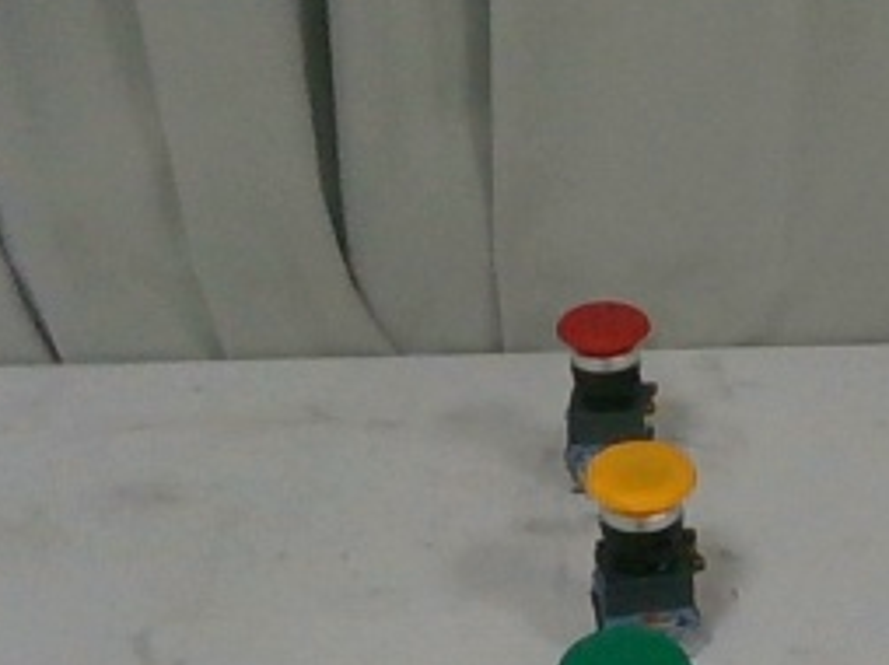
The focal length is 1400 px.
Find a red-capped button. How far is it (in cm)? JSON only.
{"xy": [603, 330], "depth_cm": 57.3}
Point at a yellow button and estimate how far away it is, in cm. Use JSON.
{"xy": [642, 481], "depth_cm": 47.6}
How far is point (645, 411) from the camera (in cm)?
59.0
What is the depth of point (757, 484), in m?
0.606
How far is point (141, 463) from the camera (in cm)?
63.6
